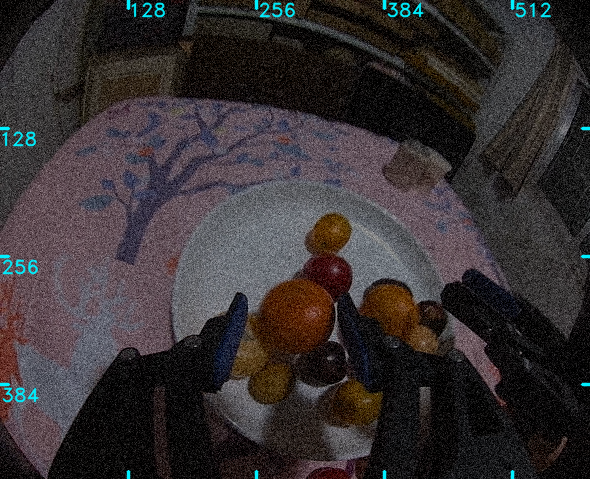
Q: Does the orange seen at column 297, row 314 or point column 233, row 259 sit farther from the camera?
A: point column 233, row 259
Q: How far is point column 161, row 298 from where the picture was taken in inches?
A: 6.1 inches
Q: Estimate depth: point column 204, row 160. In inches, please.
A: 10.5 inches
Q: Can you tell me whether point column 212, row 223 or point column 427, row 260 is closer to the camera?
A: point column 212, row 223
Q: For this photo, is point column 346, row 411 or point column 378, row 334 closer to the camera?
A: point column 378, row 334
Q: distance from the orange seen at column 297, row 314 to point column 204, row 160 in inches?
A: 9.7 inches
